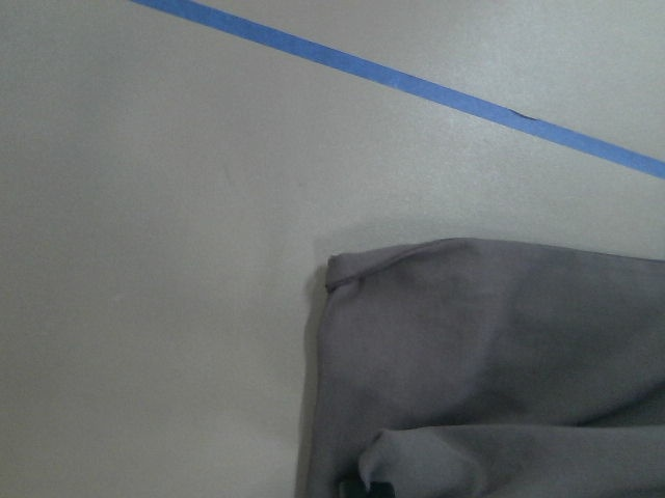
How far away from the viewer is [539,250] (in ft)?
0.738

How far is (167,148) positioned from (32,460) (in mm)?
135

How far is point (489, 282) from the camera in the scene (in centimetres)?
21.4

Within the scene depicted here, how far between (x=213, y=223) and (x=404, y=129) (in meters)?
0.103

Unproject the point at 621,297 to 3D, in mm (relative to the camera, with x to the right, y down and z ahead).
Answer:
(139, 22, 232)

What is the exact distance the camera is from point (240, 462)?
196 mm

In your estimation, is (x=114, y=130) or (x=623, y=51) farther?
(x=623, y=51)

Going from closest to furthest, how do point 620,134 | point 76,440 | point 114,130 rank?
point 76,440 → point 114,130 → point 620,134

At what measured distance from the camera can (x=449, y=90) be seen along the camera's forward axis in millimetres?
246

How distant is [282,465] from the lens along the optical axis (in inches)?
7.82

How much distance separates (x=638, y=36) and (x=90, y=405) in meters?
0.340

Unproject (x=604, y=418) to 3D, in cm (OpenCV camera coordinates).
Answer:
(12.6, 7.8, 22.4)

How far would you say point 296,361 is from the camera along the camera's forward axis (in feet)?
0.679

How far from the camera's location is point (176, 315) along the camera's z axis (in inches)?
7.92

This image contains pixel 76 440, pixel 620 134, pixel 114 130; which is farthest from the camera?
pixel 620 134

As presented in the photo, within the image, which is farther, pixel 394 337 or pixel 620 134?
pixel 620 134

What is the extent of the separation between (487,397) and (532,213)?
0.094 m

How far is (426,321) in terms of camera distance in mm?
212

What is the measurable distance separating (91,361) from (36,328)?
2.5cm

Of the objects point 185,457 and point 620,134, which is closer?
point 185,457

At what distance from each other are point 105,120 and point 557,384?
23.4 centimetres

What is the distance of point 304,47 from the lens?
235 millimetres

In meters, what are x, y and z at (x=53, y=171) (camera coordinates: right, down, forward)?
(-0.118, -0.034, 0.203)
